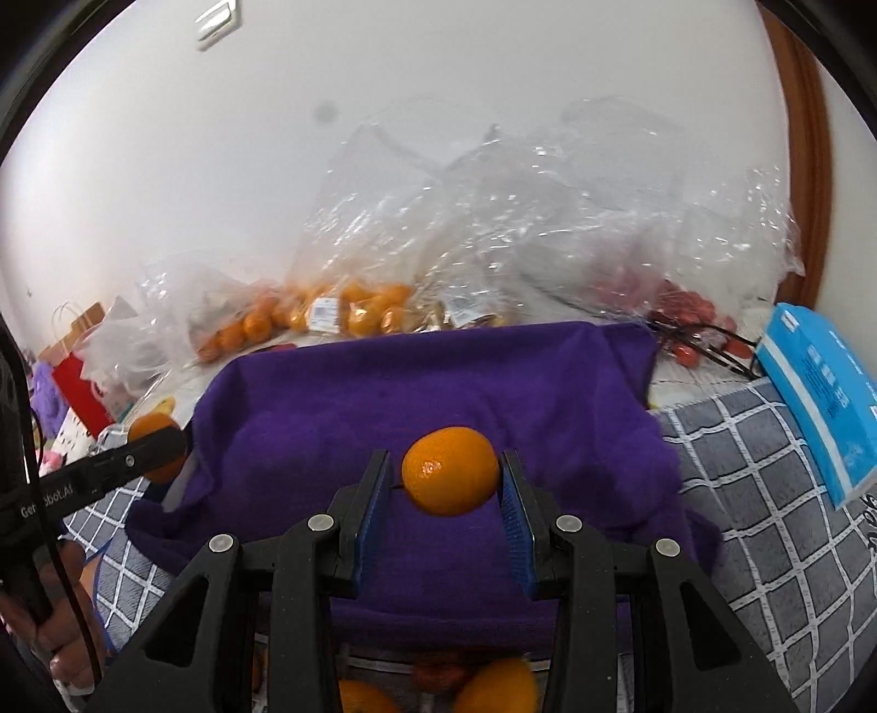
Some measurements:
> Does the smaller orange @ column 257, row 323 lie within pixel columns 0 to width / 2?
Yes.
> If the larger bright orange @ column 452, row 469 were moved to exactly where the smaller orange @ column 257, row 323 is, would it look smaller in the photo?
Yes.
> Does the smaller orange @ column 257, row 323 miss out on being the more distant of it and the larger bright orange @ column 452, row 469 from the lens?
No.
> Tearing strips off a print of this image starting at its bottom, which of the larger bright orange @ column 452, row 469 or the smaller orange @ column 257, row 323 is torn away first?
The larger bright orange.
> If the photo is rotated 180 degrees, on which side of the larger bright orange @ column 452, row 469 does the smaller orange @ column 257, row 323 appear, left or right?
Right.
